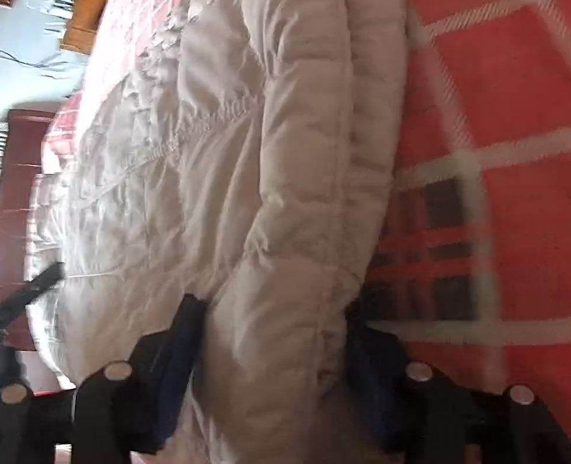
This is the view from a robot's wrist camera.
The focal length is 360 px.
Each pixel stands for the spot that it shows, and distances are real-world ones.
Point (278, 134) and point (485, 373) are 94 millimetres apart.
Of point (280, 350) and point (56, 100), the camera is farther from point (56, 100).
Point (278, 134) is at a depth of 96 millimetres.
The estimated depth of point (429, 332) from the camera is 106 millimetres.
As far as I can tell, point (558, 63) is 75 millimetres from the camera.
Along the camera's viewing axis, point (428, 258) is 109 millimetres out.
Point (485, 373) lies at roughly 91 millimetres from the camera.
